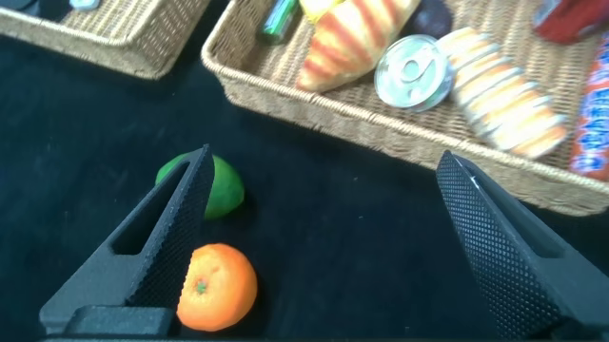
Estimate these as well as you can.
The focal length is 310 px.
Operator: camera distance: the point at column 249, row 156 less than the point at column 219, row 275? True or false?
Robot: False
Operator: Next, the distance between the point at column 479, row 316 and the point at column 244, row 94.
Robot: 310 millimeters or so.
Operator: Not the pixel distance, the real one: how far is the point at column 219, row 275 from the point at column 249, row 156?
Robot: ~137 millimeters
